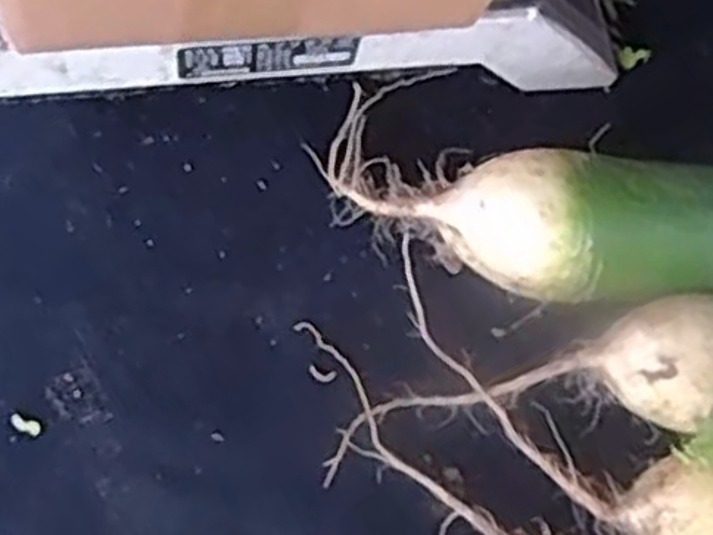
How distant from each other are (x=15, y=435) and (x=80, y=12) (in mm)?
195

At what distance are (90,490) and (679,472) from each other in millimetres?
250

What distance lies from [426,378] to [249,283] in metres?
0.092

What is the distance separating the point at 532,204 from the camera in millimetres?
429

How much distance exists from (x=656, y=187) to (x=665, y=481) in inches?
4.90

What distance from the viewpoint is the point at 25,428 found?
43.4 centimetres

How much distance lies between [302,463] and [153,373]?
7.7cm

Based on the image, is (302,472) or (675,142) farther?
(675,142)

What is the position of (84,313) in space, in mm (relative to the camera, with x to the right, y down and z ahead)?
(-123, 21, 450)

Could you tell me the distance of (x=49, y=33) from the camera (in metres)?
0.349

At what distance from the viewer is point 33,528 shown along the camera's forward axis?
42.4 centimetres

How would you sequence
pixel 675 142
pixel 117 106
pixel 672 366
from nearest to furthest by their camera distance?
pixel 672 366 < pixel 117 106 < pixel 675 142

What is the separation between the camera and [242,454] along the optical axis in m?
0.443

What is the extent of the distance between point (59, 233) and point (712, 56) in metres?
0.412

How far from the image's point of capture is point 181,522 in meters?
0.433

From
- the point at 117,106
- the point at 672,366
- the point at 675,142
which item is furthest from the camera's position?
the point at 675,142

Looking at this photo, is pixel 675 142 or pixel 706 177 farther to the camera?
pixel 675 142

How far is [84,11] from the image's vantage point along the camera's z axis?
1.099ft

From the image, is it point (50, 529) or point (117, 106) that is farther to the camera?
point (117, 106)

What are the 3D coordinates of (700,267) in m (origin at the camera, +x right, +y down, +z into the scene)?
(0.153, 0.000, 0.458)

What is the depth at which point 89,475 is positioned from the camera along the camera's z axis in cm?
43.3

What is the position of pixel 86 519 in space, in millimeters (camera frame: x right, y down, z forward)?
(-116, 108, 428)

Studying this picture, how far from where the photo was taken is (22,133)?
0.468 m
